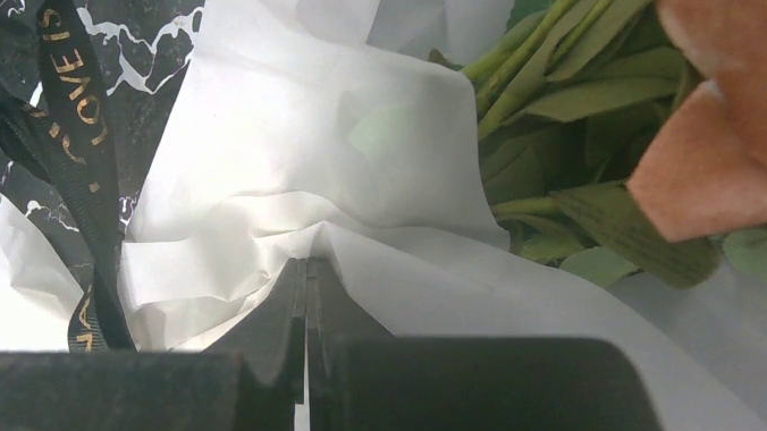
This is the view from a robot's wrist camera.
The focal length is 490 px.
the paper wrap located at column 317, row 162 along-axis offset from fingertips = 8 millimeters
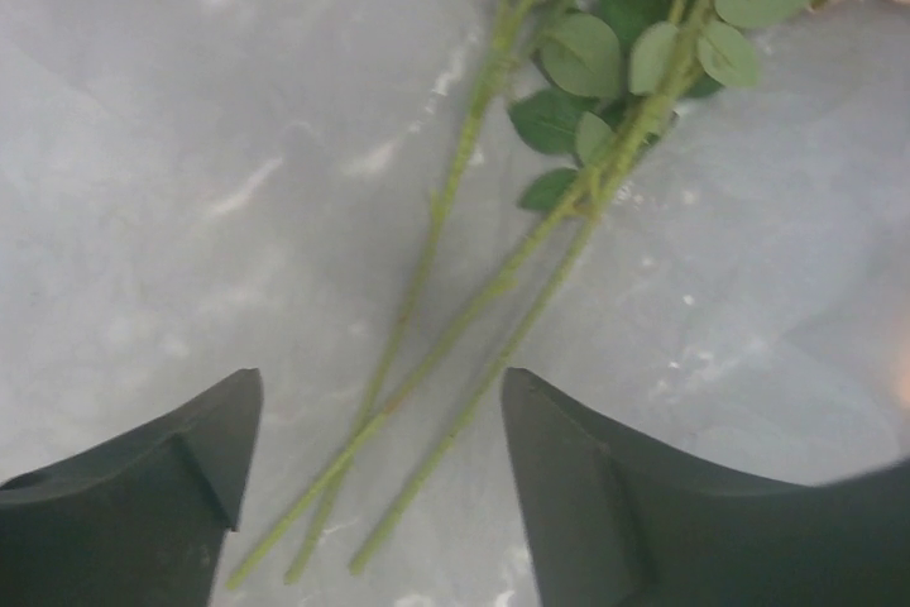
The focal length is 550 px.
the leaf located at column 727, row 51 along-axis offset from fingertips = 140 millimeters
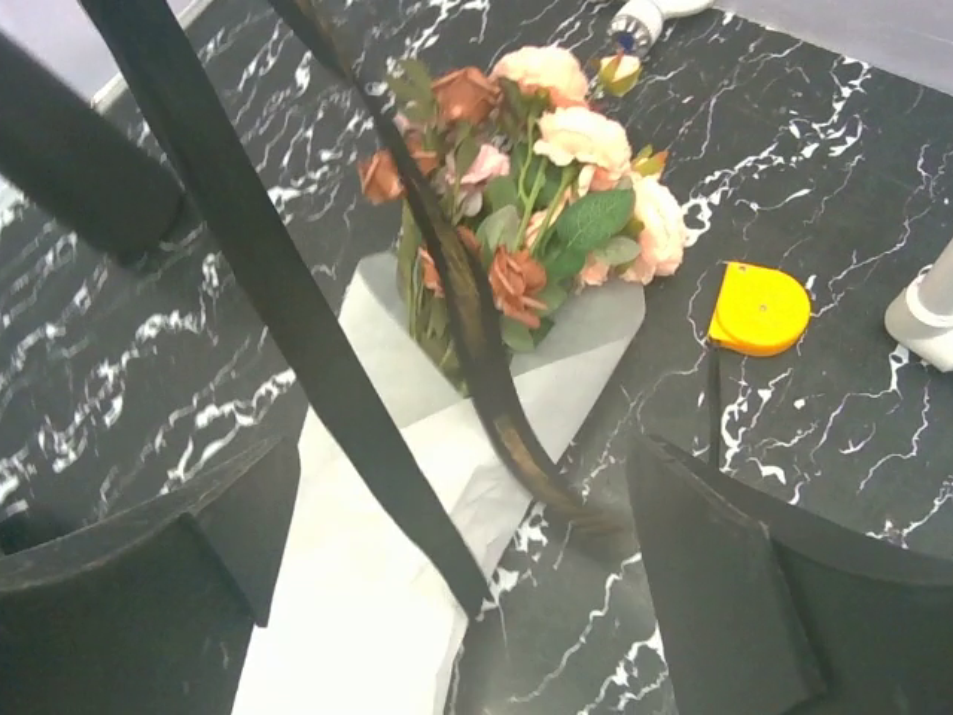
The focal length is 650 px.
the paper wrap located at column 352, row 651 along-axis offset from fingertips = 36 millimeters
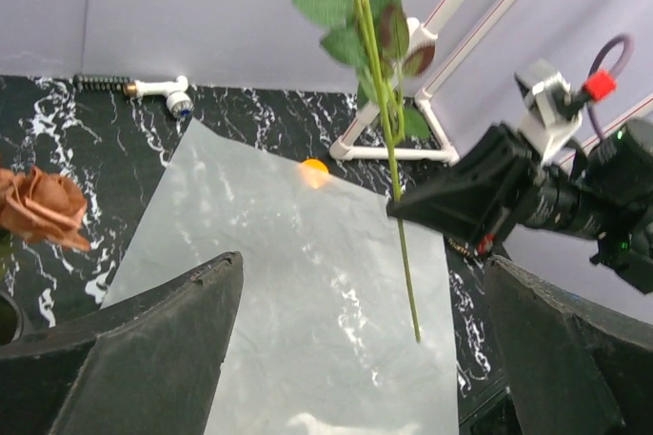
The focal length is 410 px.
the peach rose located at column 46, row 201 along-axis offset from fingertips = 67 millimeters
